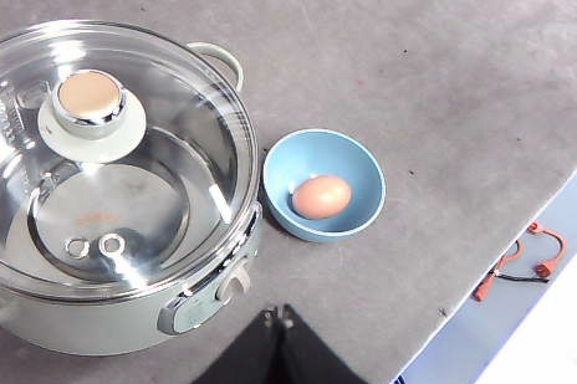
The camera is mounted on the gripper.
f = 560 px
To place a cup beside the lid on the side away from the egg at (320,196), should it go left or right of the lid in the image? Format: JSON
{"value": "left"}

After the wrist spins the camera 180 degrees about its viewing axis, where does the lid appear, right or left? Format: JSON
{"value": "right"}

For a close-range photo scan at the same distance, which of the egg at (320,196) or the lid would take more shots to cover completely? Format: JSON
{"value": "the lid"}

